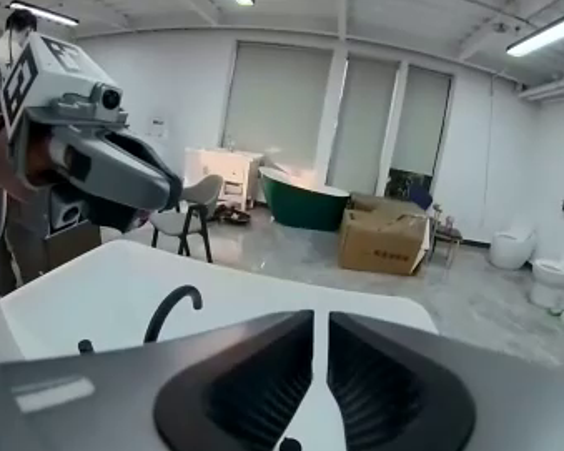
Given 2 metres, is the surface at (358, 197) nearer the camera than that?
no

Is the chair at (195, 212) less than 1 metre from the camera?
no

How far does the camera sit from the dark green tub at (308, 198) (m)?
3.27 metres

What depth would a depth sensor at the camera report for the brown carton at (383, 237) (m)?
2.27 metres

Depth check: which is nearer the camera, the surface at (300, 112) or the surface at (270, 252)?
the surface at (270, 252)

